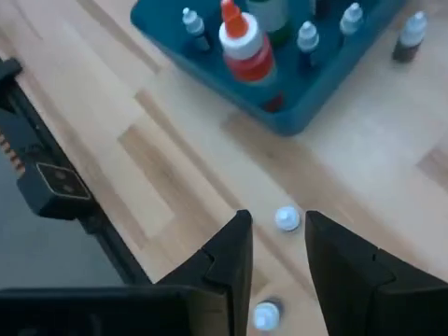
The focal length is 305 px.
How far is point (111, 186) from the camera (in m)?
0.308
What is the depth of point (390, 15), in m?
0.263
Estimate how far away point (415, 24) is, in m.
0.229
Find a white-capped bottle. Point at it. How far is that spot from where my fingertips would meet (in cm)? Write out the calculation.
Where the fingertips would meet: at (279, 221), depth ≈ 10.9 cm
White-capped bottle: at (288, 219), depth ≈ 21.3 cm
Ahead = object depth − fingertip depth = 21.3 − 10.9 = 10.4 cm
Right of the fingertips ≈ 1.6 cm
Down from the fingertips ≈ 1.6 cm
Straight-line distance = √(ahead² + right² + down²) = √(10.4² + 1.6² + 1.6²) = 10.6 cm
